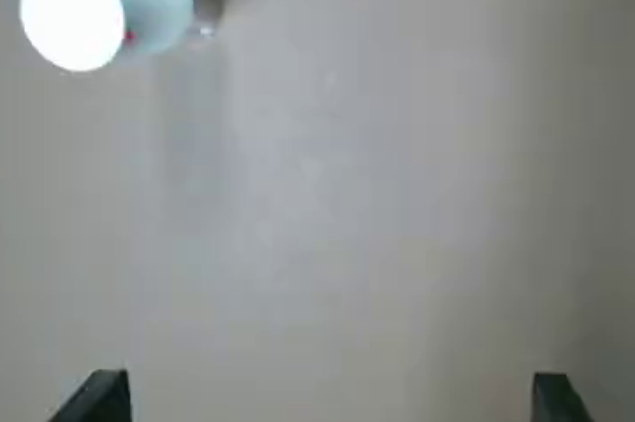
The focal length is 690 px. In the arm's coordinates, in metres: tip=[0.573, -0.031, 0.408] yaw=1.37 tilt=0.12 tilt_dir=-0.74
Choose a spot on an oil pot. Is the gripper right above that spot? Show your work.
Oil pot: pixel (95, 14)
Spot straight below the gripper: (402, 108)
Offset right in the picture: about -0.161 m
Offset up in the picture: about 0.078 m
Picture right, in the arm's axes = (cos(yaw), sin(yaw)) = (cos(1.37), sin(1.37)) = (0.199, 0.980)
Picture up, in the arm's axes = (-sin(yaw), cos(yaw)) = (-0.980, 0.199)
Move = offset right * picture right + offset up * picture up = -0.161 * (0.199, 0.980) + 0.078 * (-0.980, 0.199) = (-0.108, -0.142) m
New position = tip + move = (0.573, -0.031) + (-0.108, -0.142) = (0.465, -0.173) m
Length of the move = sqrt((-0.108)^2 + (-0.142)^2) = 0.178 m
Lined up (within 0.02 m)? 0.178 >= 0.02, so no
